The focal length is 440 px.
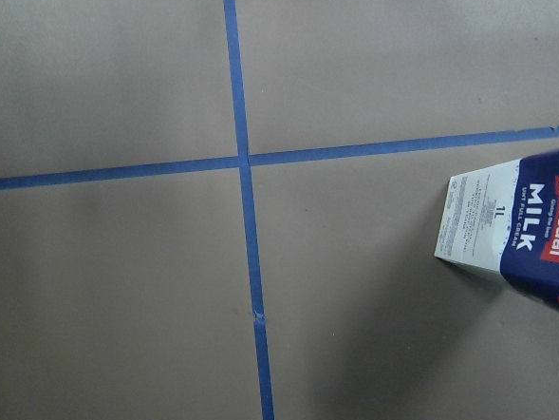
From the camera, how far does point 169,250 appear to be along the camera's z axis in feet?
1.233

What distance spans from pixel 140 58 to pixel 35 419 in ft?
1.053

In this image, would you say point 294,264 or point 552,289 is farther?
point 294,264

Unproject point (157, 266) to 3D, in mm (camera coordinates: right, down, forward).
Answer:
(-104, 48, 376)

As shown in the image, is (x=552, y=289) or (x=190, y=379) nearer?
(x=552, y=289)

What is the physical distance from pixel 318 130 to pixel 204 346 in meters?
0.207

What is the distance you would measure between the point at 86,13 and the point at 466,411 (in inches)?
18.43

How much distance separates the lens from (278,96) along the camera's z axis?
1.234 ft

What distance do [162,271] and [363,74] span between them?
0.238 metres

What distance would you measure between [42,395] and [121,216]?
168 millimetres

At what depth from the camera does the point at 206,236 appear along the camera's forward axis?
376 mm

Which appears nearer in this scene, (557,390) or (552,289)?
(552,289)

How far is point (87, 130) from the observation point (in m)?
0.377

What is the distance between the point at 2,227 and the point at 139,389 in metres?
0.180

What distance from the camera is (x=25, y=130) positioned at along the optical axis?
1.240ft

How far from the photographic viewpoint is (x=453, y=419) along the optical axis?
37.2 cm

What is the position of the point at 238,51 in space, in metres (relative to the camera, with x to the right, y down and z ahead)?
(-0.035, -0.134, 0.377)

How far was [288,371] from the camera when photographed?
0.374m

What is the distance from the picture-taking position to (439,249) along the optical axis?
14.36 inches

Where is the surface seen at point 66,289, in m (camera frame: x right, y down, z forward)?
(-0.181, 0.068, 0.376)

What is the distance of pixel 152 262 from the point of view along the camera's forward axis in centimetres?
37.6
